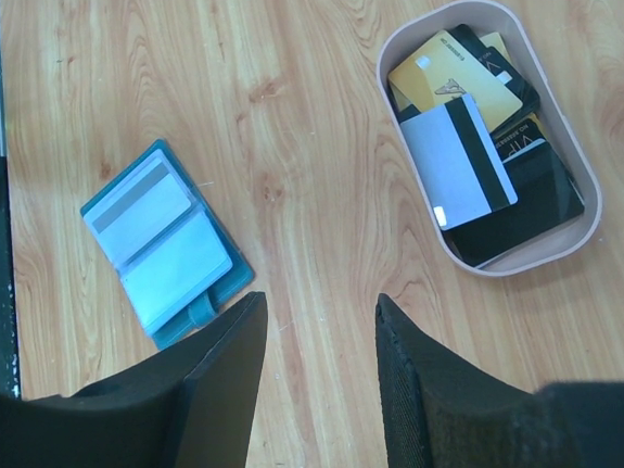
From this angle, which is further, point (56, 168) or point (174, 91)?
point (56, 168)

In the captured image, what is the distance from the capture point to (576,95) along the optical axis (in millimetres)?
326

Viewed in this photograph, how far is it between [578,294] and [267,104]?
28.3 cm

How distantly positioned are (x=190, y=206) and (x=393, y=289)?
0.184m

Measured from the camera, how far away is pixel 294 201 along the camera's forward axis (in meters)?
0.381

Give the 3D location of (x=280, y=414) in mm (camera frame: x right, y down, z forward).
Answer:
(-24, 138, 356)

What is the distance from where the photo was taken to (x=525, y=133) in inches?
12.14

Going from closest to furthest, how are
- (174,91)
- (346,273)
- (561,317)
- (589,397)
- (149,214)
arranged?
(589,397)
(561,317)
(346,273)
(149,214)
(174,91)

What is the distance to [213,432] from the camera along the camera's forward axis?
8.5 centimetres

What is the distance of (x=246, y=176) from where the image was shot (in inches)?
15.69

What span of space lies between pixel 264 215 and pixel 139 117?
0.163 meters

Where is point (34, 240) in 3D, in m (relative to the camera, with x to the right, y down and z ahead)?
(-0.266, 0.006, 0.459)

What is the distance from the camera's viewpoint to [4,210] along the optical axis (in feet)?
1.564

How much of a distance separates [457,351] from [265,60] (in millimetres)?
288

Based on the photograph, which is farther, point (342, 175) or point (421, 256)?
point (342, 175)

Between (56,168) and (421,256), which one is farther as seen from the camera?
(56,168)

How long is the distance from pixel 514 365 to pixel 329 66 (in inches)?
10.74

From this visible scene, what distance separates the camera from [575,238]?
0.295 metres

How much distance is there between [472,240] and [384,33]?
0.617 feet

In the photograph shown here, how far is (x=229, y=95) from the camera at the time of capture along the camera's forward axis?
41.7cm

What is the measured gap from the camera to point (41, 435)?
4.3 cm

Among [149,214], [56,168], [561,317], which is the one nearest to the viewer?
[561,317]

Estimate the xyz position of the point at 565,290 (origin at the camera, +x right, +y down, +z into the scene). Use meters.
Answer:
(0.173, 0.039, 0.308)
